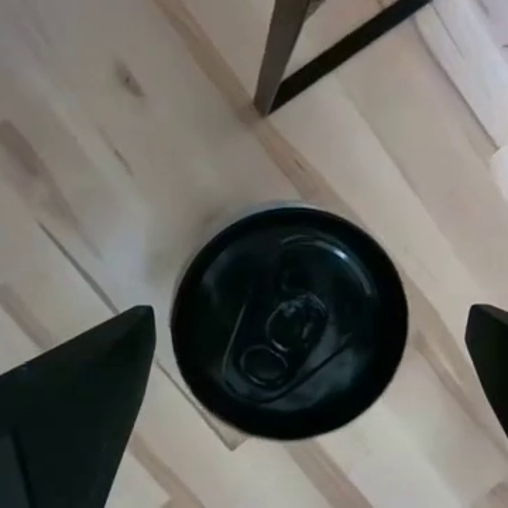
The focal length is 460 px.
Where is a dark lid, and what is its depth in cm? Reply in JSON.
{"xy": [288, 318], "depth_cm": 10.4}
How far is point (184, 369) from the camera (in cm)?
10.2
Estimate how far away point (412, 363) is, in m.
0.273
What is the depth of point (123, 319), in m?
0.097
